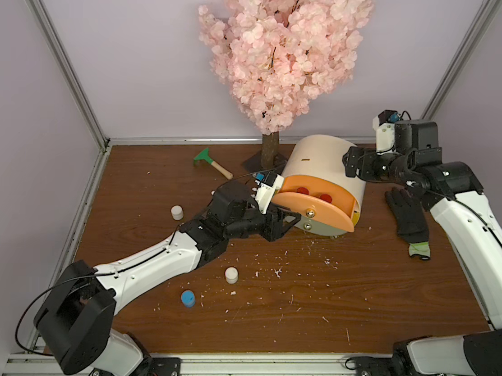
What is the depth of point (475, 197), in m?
0.48
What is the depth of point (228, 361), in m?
0.78
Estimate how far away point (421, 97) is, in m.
1.11
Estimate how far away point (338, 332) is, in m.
0.81
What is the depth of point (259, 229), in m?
0.70
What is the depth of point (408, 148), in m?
0.56
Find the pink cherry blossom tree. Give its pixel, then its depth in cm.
(280, 41), 66.5 cm
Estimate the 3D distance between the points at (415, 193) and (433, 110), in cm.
74.1
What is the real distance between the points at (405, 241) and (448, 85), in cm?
51.4
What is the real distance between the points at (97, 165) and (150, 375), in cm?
76.3
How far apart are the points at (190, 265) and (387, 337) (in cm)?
56.1
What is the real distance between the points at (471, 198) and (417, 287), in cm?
51.2
